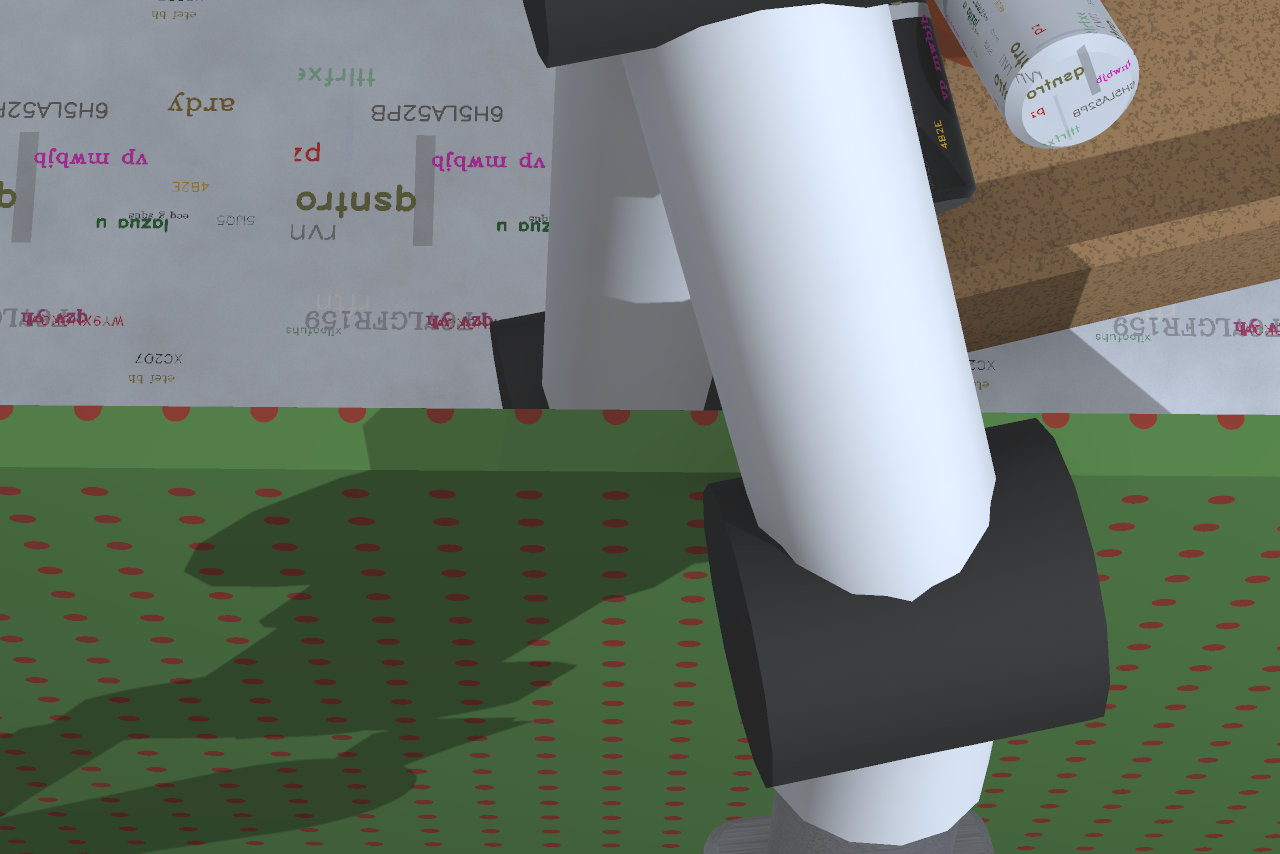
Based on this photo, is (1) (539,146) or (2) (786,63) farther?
(1) (539,146)

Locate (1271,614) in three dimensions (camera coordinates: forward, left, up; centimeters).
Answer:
(109.0, -21.7, -6.5)

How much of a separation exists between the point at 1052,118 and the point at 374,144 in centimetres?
33.9

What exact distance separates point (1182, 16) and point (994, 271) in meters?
0.215

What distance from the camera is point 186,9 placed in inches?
62.62

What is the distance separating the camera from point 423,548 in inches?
40.37

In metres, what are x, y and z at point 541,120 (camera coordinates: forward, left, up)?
(1.571, 0.049, 0.152)

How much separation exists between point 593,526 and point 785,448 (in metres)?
0.173

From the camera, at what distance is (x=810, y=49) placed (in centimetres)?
76.8

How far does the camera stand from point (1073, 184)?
155.9 cm

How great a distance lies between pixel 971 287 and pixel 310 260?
325 millimetres

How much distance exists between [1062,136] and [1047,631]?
633 mm

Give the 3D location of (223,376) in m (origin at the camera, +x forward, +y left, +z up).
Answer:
(1.522, 0.200, 0.024)

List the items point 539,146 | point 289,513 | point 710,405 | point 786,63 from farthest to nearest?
1. point 539,146
2. point 710,405
3. point 289,513
4. point 786,63

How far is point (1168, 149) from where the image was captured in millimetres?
1566

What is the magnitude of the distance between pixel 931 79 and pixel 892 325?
0.698 metres

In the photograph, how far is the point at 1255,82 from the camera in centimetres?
157.9

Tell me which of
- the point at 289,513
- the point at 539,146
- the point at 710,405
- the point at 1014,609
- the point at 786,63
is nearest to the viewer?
the point at 786,63

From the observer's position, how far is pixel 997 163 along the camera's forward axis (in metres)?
1.562

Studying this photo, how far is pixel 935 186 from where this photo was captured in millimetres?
1488

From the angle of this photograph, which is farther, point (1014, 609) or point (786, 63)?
point (1014, 609)

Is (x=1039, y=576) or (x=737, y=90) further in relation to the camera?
(x=1039, y=576)

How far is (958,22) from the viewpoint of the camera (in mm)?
1494
